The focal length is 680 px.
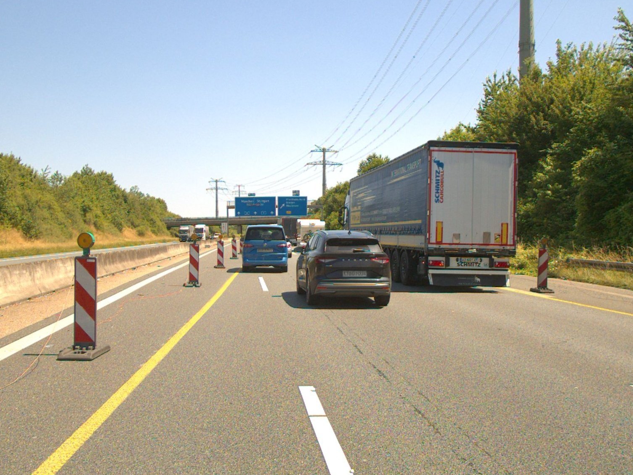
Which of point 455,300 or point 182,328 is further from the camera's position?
point 455,300

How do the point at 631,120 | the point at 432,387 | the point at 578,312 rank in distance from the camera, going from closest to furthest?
the point at 432,387 < the point at 578,312 < the point at 631,120

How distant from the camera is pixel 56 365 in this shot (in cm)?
808

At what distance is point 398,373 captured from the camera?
24.9 ft

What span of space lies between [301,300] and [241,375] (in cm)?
823

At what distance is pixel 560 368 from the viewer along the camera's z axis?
8008mm

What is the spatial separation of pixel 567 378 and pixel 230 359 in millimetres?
3880

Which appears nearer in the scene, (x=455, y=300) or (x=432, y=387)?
(x=432, y=387)

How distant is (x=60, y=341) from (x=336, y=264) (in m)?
6.16

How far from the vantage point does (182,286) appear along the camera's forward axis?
1967 cm

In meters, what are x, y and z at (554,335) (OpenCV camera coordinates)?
(3.68, 1.44, 10.60)

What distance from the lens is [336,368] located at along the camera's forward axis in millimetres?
7868

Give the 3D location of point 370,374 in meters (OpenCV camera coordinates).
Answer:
(0.59, 1.44, 7.52)

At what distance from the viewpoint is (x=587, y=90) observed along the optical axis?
135 feet

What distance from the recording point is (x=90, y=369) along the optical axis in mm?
7884

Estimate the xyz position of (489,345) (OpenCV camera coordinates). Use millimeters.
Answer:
(2429, 1438, 9622)

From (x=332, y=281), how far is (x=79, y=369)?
692 cm

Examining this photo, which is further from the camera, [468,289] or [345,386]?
[468,289]

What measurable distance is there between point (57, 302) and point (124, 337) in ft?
18.1

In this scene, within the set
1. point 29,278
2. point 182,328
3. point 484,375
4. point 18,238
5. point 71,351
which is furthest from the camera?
point 18,238

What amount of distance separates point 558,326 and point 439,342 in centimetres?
307

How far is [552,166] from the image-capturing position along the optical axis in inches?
1652

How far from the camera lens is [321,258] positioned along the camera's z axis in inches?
553
